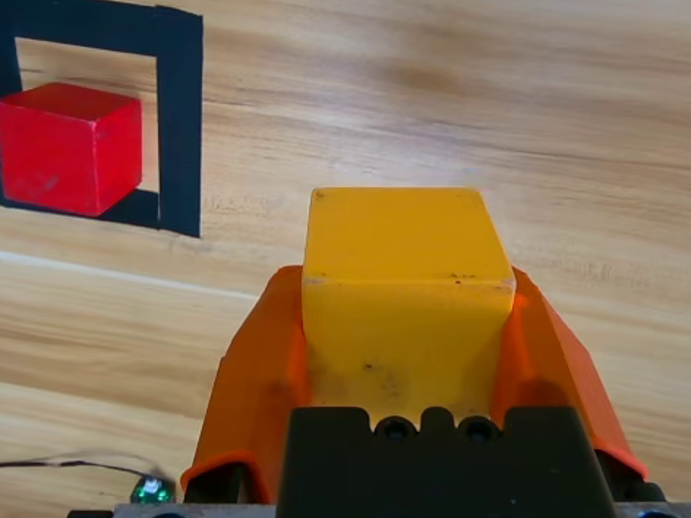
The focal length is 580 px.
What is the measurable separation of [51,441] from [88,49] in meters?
0.25

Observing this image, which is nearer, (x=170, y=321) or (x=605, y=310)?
(x=605, y=310)

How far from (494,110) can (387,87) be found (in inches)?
1.79

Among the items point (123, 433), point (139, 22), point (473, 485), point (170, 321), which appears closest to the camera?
point (473, 485)

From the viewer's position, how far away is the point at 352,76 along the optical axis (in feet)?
0.78

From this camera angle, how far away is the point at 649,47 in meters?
0.21

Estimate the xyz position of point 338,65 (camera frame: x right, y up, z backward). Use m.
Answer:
(-0.003, 0.080, -0.235)

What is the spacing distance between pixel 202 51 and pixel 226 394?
180 mm

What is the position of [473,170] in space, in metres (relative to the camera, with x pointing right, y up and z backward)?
(0.056, 0.039, -0.248)

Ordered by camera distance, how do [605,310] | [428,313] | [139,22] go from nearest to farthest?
[428,313], [139,22], [605,310]

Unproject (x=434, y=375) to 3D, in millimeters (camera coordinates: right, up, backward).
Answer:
(19, -25, -122)

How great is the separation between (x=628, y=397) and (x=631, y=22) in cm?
18.7

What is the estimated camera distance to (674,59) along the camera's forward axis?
0.22 m

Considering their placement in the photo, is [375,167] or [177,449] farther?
[177,449]

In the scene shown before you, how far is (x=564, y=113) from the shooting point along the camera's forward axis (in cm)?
23.2

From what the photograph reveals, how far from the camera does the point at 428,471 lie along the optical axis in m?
0.07

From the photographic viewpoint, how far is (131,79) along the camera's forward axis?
0.819 ft

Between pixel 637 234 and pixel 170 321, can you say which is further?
pixel 170 321

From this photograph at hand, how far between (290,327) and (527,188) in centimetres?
16.6

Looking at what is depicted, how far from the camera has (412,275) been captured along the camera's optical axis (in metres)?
0.11

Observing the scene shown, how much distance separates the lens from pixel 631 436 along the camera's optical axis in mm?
306

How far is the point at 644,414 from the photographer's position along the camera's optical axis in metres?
0.30

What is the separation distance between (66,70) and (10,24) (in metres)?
0.03
